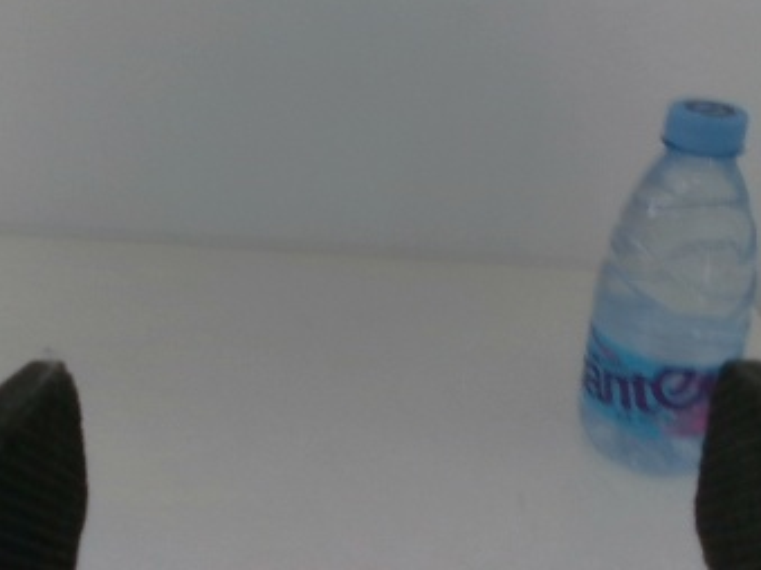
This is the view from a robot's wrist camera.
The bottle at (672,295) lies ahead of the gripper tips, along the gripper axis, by 27.7 cm.
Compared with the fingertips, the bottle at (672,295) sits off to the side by 13.0 cm to the right.
